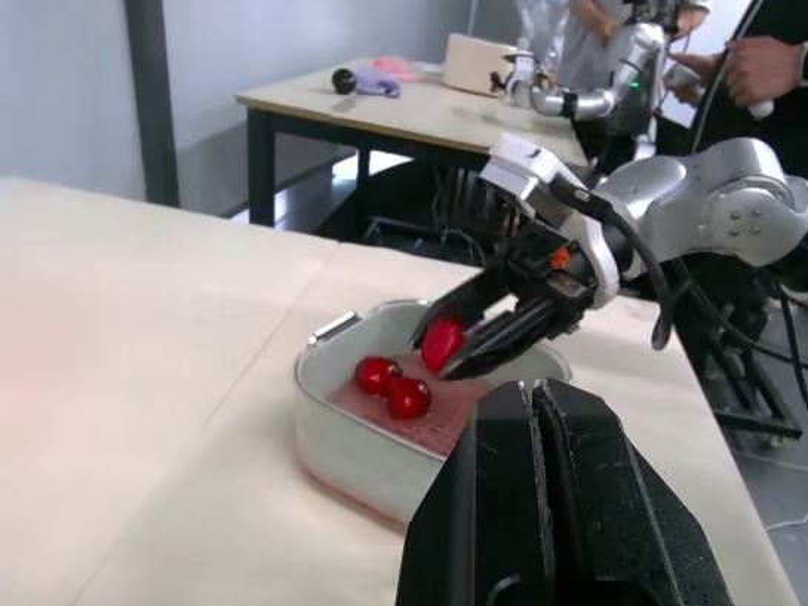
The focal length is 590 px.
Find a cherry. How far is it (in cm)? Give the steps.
Position in the image: (374, 374)
Edge pixels: (363, 390), (386, 359)
Size in the image = sqrt((386 - 363)**2 + (390 - 359)**2) = 39 px
Real size ~ 2.5 cm
Distance = focal length * real size / size in the image = 590 * 2.5 / 39 = 37.8 cm
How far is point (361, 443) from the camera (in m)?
0.317
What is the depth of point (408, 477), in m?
0.313
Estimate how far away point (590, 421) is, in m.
0.077
